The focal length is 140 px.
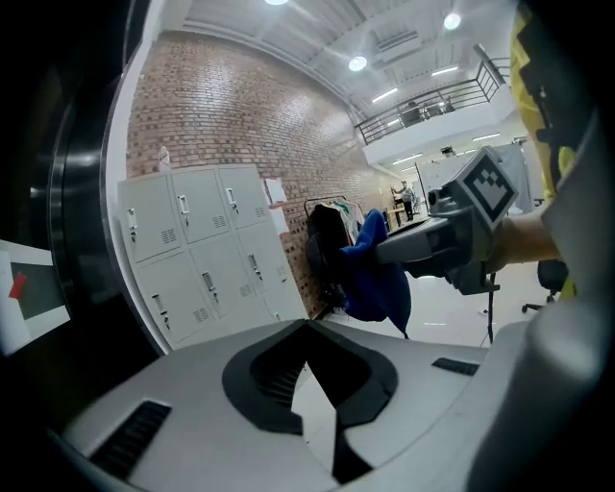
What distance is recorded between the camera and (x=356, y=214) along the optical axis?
198.1 centimetres

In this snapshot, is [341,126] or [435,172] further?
[341,126]

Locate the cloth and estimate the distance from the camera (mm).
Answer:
[375,280], 161 mm

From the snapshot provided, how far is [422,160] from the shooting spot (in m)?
4.407

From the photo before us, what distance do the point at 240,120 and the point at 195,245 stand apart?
66.36 inches

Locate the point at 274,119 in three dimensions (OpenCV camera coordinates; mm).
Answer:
(-503, -1872, 1732)

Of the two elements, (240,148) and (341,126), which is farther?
(341,126)

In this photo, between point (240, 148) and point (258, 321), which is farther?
point (240, 148)

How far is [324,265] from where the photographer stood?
1579mm

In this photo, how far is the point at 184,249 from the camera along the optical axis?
0.631 m

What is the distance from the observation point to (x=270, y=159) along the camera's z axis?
1.618 meters

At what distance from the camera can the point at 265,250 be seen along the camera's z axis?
38.78 inches

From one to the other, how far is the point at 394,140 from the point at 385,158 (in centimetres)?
68.6

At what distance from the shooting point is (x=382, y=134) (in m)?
4.164

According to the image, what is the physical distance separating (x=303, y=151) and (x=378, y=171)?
4.369 m

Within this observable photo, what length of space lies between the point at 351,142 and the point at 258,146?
338.2 cm

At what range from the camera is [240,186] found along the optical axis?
35.60 inches

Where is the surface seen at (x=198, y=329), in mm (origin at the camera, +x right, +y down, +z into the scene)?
(-594, 456, 609)
